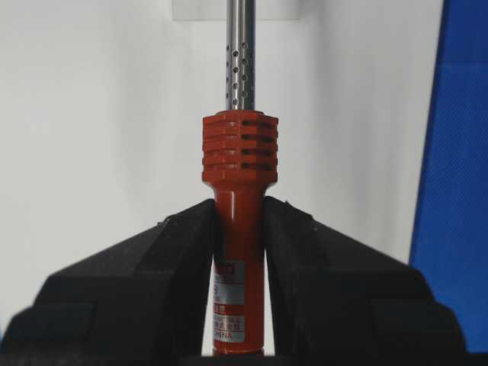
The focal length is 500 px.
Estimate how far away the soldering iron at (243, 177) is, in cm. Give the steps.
True size ≈ 2.3 cm
Edges: (202, 177), (276, 178)
Apparent size = √((276 - 202)² + (178 - 177)²) = 74 px
Depth = focal length × true size / apparent size = 500 × 2.3 / 74 = 15.5 cm
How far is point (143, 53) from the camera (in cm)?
23.2
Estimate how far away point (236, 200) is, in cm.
15.4
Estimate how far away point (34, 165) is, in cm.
24.3
